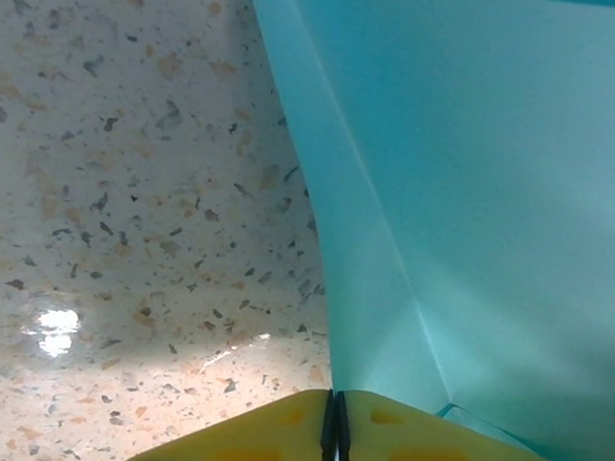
> Which would the camera see as farther away: the paper plane at [523, 180] or the tabletop at [86, 116]?
The paper plane
> Which is at less depth: pixel [139, 342] or pixel [1, 35]?
Pixel [1, 35]
> How far is pixel [485, 337] from me, looking through this camera? Report lengths in inches.
4.8 in
> From this vantage point, how far off is pixel [276, 353]? Report lengths in inches.
4.4 in
